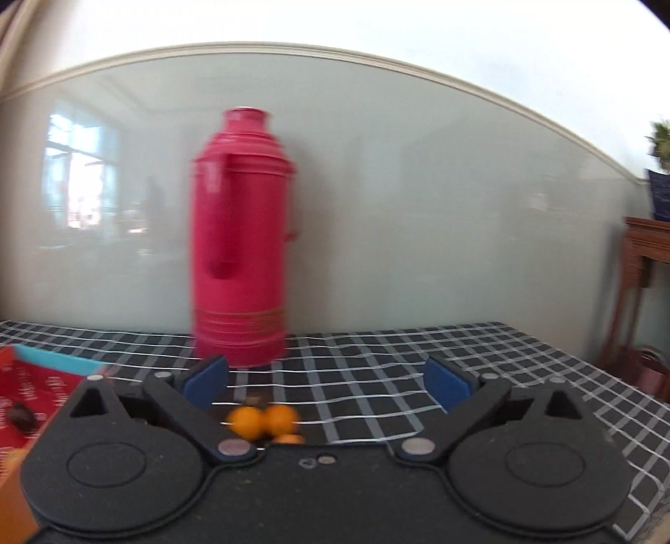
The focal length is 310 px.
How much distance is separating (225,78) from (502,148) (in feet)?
1.970

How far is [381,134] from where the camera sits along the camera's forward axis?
525mm

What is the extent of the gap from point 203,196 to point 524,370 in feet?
1.693

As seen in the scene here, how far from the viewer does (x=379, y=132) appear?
0.523 m

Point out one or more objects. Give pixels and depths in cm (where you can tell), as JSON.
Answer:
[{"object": "tall pink thermos", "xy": [241, 239], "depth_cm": 36.6}, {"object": "black checked tablecloth", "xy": [419, 368]}]

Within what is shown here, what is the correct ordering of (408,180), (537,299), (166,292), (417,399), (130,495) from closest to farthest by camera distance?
(130,495), (417,399), (166,292), (408,180), (537,299)

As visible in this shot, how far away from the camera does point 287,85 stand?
0.474m

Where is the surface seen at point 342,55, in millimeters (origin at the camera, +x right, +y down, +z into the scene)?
(27, -438, 479)

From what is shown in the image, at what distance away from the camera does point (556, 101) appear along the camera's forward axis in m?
0.611

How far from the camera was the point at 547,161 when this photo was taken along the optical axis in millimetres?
617

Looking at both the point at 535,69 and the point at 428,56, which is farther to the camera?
the point at 535,69

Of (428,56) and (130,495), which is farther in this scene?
(428,56)

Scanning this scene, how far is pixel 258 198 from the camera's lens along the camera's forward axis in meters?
0.367

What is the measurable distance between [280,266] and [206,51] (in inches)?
17.33

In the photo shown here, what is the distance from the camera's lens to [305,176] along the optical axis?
51.2 centimetres

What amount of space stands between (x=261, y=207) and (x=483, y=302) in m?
0.520

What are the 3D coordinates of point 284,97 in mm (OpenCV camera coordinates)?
(-77, -331, 478)

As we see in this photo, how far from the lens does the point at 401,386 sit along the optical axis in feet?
1.213
